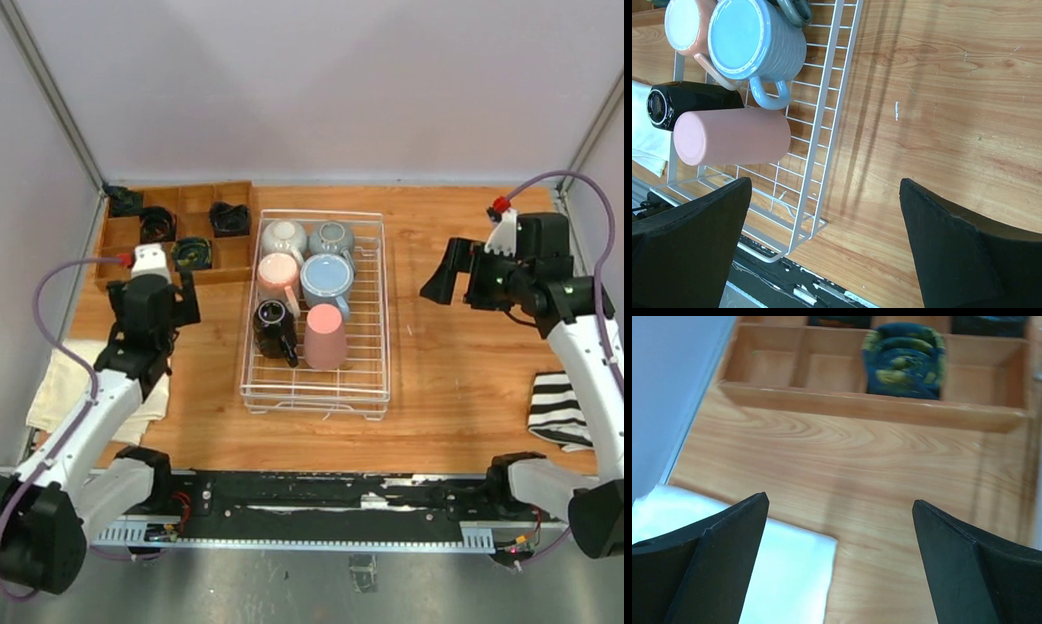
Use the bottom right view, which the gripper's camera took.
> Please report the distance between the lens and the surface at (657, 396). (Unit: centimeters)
32.1 centimeters.
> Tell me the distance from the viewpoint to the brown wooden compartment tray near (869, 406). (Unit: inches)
11.0 inches.
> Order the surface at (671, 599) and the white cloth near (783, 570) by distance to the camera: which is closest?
The surface at (671, 599).
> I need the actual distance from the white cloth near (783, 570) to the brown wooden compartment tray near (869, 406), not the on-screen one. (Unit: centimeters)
20.0 centimeters.
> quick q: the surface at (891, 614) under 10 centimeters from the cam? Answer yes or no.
No.
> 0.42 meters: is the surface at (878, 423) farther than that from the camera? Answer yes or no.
No.
